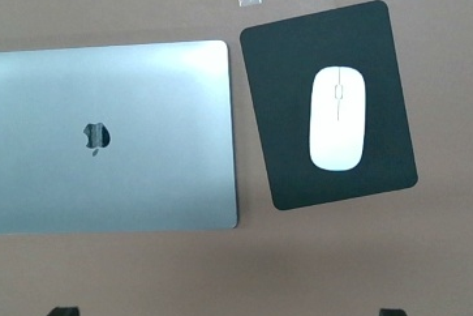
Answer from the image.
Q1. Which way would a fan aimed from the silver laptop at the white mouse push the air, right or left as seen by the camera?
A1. right

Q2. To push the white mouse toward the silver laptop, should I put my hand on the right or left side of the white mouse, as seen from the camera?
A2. right

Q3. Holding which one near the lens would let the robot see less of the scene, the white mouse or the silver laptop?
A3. the silver laptop

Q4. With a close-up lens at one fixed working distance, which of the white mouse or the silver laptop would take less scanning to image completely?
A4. the white mouse

